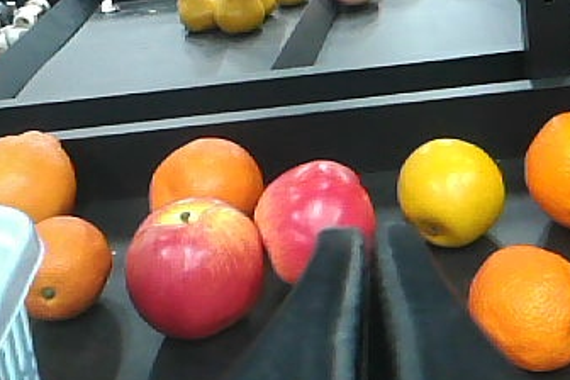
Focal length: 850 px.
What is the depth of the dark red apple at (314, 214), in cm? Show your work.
Real span ≈ 8.0 cm
Endpoints: (262, 239), (365, 191)
Apparent span = sqrt((365 - 262)^2 + (239 - 191)^2) = 114 px
Distance from the camera = focal length * real span / apparent span = 850 * 8.0 / 114 = 59.6 cm
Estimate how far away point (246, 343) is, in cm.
57.5
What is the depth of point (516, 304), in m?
0.498
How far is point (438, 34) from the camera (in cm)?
114.2
